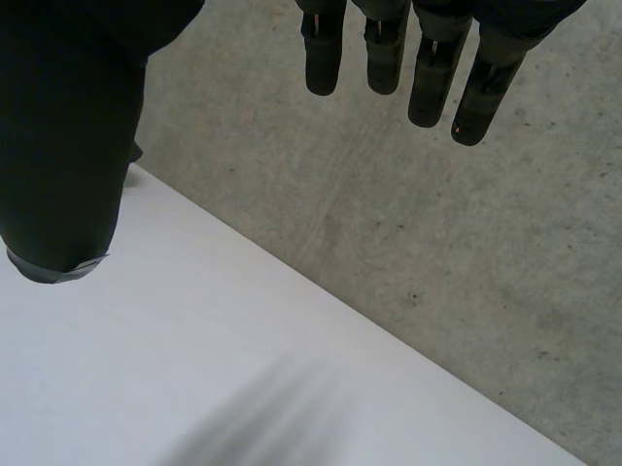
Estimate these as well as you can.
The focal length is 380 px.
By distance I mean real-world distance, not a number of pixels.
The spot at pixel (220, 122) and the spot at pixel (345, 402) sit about 57.7 cm from each other.
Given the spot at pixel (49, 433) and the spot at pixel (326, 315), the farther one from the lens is the spot at pixel (326, 315).
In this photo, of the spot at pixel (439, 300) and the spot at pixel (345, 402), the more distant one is the spot at pixel (439, 300).
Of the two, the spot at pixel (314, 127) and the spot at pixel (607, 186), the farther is the spot at pixel (314, 127).
